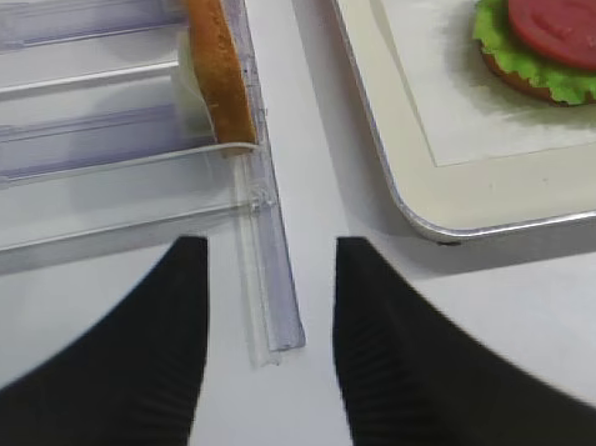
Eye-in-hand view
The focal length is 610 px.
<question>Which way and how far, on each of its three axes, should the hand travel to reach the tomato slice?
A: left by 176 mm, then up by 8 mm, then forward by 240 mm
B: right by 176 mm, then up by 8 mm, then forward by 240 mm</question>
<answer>B</answer>
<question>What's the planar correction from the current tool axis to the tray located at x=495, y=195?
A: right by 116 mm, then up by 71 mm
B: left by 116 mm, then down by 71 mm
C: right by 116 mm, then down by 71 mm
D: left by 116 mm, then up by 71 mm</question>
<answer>C</answer>
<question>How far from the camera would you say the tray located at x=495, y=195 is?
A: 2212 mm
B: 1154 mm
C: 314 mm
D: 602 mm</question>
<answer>C</answer>
